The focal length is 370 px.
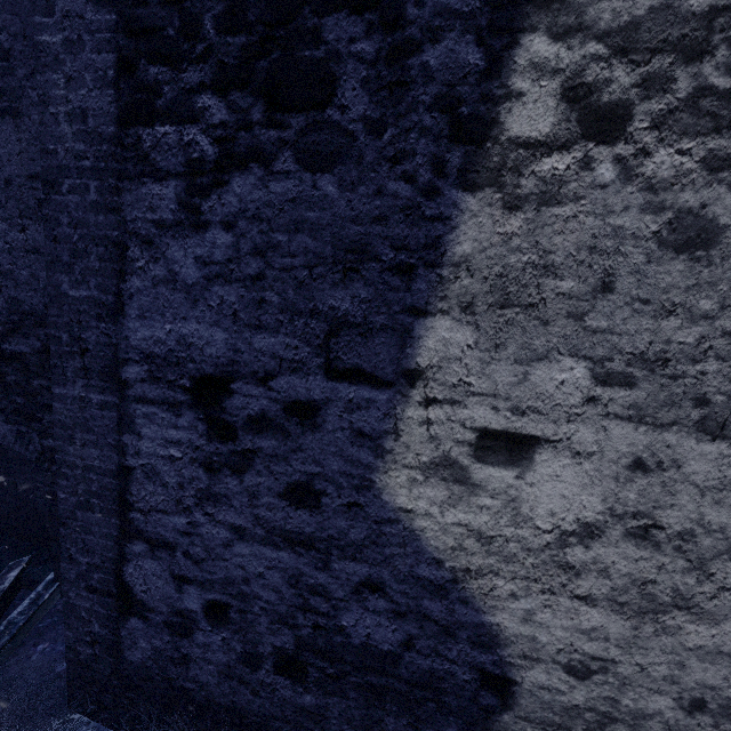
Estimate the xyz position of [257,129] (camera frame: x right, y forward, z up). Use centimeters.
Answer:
(-46, 155, 100)

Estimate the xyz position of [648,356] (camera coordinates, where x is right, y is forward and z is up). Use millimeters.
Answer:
(1077, 1393, 33)

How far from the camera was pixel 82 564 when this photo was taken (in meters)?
2.13

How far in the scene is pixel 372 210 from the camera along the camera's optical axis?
151 cm

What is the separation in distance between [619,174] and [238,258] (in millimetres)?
1547

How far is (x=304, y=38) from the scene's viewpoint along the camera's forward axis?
4.79 ft

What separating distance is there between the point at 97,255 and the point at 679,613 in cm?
307

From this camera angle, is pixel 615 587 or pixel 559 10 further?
pixel 615 587

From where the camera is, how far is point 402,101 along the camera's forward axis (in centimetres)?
142

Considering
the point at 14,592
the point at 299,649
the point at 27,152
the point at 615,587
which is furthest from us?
the point at 14,592

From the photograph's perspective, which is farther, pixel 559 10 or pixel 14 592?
pixel 14 592

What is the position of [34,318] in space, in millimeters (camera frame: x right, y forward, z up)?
(-2562, 2832, 367)

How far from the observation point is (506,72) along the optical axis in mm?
1342

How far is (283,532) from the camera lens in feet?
6.01

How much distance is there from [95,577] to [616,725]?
9.09 feet

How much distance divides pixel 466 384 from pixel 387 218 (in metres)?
0.76

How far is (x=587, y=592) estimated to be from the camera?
158 centimetres

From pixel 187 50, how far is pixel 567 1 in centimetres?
149

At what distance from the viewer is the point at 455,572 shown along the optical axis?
5.52 feet

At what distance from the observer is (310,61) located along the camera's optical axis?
147 cm

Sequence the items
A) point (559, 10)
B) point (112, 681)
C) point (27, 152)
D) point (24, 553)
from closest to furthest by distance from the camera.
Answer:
point (559, 10)
point (112, 681)
point (27, 152)
point (24, 553)

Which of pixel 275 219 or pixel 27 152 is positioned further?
pixel 27 152

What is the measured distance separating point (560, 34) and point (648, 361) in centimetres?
122
